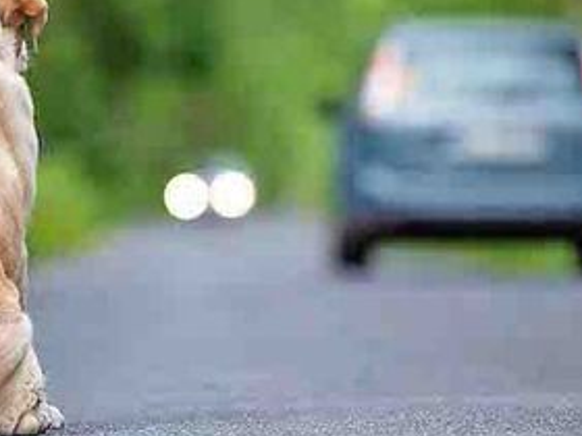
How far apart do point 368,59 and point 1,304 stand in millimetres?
16077

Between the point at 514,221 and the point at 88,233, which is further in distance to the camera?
the point at 88,233

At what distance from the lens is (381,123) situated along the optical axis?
25.0 meters

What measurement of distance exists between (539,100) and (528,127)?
0.32 m

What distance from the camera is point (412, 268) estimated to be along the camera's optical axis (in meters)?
30.9

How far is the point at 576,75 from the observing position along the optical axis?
25297 millimetres

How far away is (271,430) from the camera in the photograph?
10487 mm

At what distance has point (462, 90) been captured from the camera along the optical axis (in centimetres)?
2502

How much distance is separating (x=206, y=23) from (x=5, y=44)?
60136 millimetres

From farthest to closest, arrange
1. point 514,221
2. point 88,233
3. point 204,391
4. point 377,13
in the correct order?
point 377,13 > point 88,233 > point 514,221 > point 204,391

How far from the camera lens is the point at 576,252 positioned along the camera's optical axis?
85.9 feet

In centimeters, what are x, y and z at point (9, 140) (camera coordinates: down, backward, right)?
(-24, -1035, -85)

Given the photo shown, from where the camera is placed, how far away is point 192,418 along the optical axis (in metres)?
11.2

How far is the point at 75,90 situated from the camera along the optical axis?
5926 centimetres

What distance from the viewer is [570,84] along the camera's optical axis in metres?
25.2

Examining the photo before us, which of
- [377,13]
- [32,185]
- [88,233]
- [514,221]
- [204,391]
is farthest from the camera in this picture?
[377,13]

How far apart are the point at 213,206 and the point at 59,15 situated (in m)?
17.2

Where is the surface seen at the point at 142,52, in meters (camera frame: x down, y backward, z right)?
(-3.09, -64.14, -2.78)

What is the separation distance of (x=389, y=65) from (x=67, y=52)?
30.2 m

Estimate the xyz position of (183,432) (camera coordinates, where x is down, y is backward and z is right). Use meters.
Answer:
(0.65, -10.41, -0.32)

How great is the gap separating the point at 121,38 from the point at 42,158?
36.5 feet

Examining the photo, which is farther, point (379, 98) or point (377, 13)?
point (377, 13)
